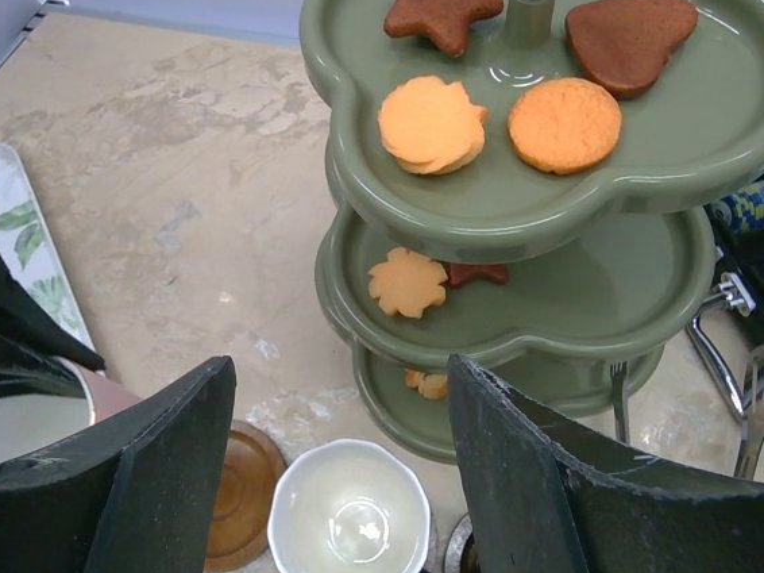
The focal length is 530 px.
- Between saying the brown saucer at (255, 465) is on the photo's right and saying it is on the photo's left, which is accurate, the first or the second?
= the second
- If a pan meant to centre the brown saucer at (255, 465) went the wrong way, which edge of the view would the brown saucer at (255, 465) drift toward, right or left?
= left
